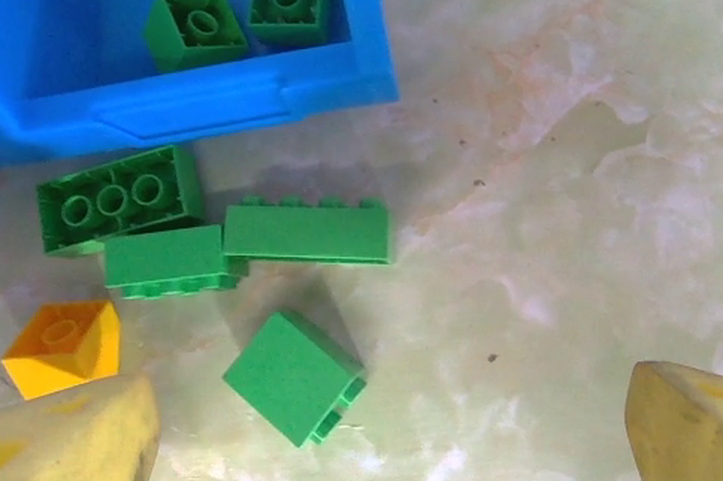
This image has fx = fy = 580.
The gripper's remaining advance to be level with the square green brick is 0.090 m.
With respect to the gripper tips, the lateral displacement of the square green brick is 0.033 m to the left.
